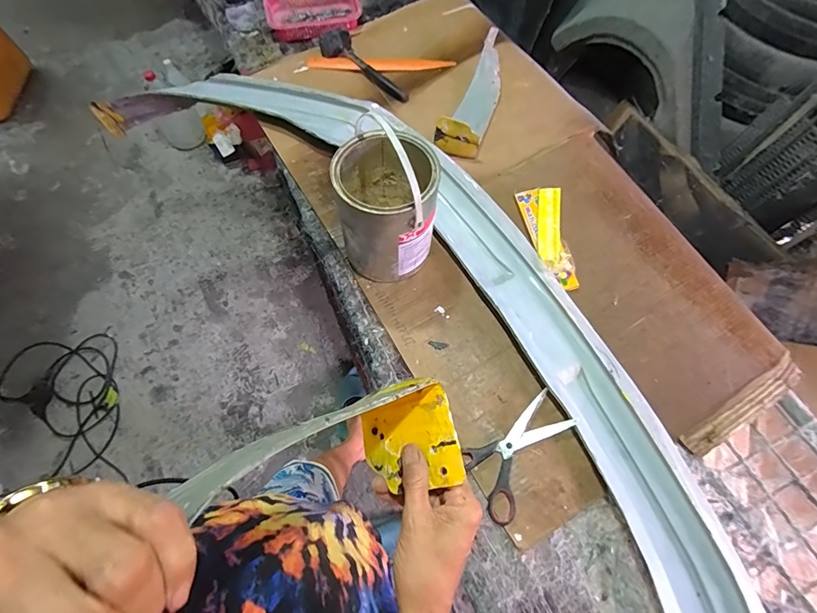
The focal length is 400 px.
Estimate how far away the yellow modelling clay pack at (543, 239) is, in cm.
75.4
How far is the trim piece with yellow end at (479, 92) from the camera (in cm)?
88.8
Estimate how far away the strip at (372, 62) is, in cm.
97.0
